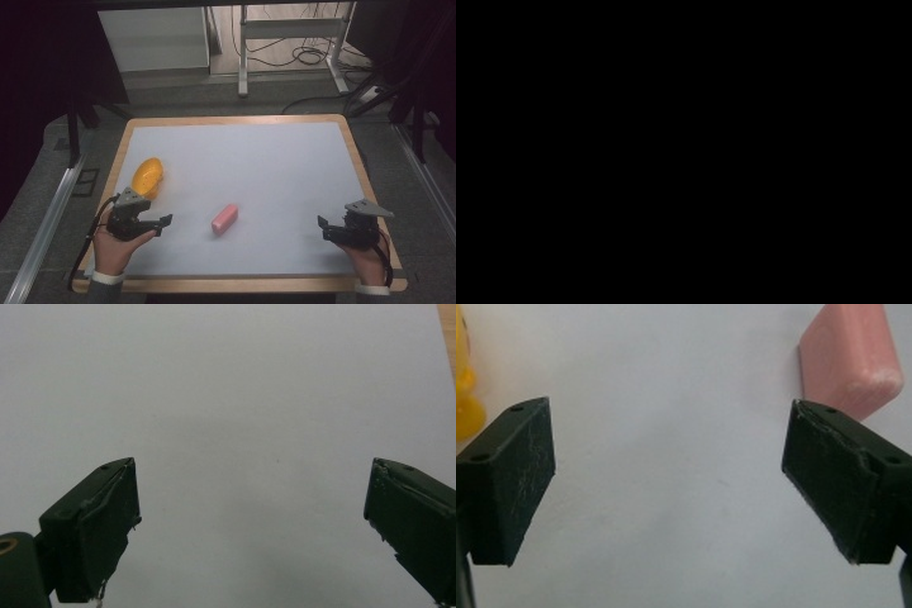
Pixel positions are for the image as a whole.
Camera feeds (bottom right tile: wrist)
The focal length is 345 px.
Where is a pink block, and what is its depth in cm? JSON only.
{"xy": [851, 353], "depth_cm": 18.4}
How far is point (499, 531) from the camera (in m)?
0.08
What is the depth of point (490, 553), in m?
0.08
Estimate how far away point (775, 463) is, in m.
0.20
